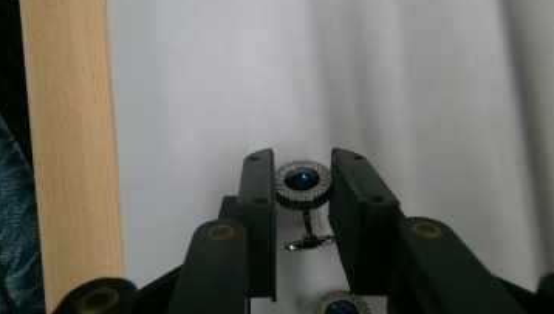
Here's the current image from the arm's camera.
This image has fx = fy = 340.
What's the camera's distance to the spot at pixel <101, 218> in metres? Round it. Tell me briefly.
0.14 m, roughly.
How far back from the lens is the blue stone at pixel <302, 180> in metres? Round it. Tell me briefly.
Depth: 0.09 m.
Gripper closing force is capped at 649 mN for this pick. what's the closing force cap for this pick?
The closing force is capped at 649 mN.
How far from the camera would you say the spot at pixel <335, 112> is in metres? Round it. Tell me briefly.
Somewhere near 0.12 m.
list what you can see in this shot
A black gripper, two round silver pieces with dark blue centres, a white surface, a light wooden strip and some blue denim.
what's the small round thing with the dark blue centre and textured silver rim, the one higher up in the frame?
looks like a cufflink
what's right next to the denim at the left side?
the light wooden strip
